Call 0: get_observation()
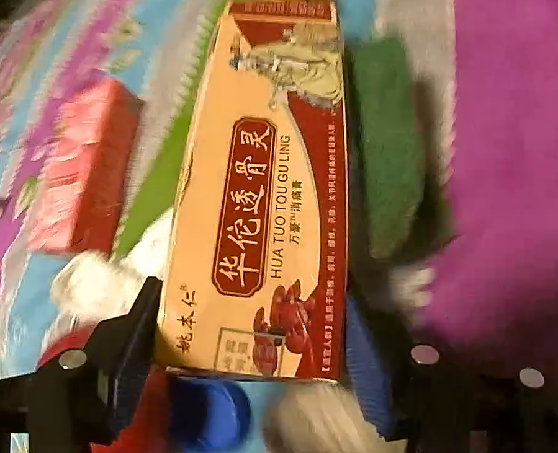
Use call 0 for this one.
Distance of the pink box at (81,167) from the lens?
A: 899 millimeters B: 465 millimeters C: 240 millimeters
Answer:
C: 240 millimeters
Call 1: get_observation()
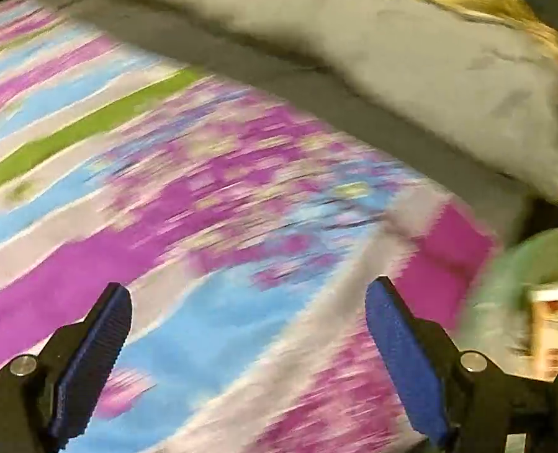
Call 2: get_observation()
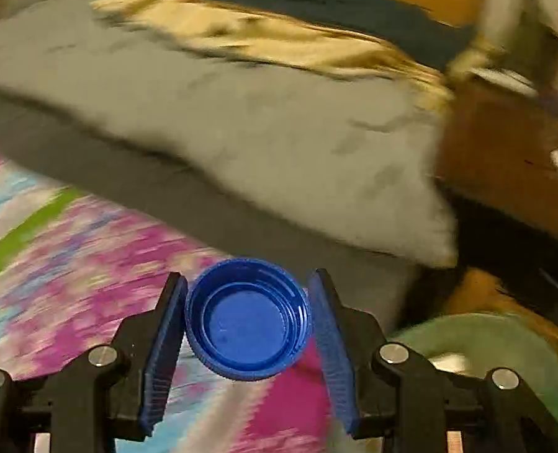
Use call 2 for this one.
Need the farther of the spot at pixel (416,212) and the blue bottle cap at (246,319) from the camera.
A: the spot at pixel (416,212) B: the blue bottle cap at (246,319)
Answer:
A: the spot at pixel (416,212)
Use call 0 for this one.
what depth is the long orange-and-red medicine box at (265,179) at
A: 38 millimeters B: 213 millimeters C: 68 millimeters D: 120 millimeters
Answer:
D: 120 millimeters
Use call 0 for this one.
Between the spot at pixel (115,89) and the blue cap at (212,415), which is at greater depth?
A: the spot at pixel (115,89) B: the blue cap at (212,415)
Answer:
A: the spot at pixel (115,89)
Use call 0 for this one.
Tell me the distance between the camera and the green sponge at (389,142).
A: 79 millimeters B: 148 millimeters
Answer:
B: 148 millimeters
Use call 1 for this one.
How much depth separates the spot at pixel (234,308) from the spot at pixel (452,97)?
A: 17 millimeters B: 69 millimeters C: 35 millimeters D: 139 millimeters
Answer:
D: 139 millimeters
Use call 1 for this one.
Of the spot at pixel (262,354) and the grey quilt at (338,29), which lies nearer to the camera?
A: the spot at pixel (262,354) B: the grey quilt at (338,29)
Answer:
A: the spot at pixel (262,354)
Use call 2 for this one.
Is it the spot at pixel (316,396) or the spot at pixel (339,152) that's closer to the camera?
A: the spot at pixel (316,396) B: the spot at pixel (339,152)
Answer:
A: the spot at pixel (316,396)
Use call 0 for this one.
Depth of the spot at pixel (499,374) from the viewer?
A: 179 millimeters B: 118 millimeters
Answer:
B: 118 millimeters
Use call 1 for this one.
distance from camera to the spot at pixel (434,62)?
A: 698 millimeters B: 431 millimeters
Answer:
B: 431 millimeters
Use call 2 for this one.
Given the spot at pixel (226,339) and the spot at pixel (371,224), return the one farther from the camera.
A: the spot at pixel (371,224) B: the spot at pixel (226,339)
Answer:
A: the spot at pixel (371,224)
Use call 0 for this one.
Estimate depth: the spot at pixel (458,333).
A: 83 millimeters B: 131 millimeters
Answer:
B: 131 millimeters
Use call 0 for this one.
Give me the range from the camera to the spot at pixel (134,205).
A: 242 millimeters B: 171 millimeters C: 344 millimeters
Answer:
A: 242 millimeters
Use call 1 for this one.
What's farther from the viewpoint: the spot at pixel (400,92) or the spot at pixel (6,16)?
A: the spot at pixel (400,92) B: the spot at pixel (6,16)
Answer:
B: the spot at pixel (6,16)
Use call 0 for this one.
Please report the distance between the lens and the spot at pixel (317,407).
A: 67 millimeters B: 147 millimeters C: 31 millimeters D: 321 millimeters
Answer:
B: 147 millimeters
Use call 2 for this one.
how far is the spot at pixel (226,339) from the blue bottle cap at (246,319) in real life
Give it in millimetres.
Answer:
9 millimeters
